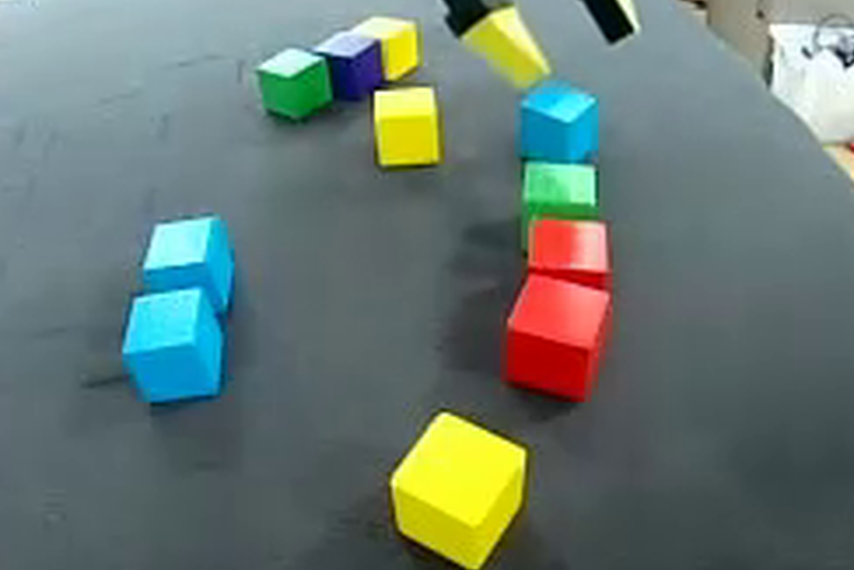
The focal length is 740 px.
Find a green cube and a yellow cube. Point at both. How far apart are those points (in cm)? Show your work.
Green cube: pixel (295, 78), depth: about 39.4 cm
Yellow cube: pixel (460, 487), depth: about 21.2 cm
Offset in the image plane: about 21.9 cm
Depth offset = 39.4 - 21.2 = 18.2 cm
Total distance = sqrt(offset in the image plane^2 + depth offset^2) = sqrt(21.9^2 + 18.2^2) = 28.5 cm
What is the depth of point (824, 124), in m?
1.628
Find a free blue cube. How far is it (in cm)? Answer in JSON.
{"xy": [551, 113], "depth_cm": 33.6}
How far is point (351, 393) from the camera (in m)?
0.278
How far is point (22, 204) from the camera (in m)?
0.396
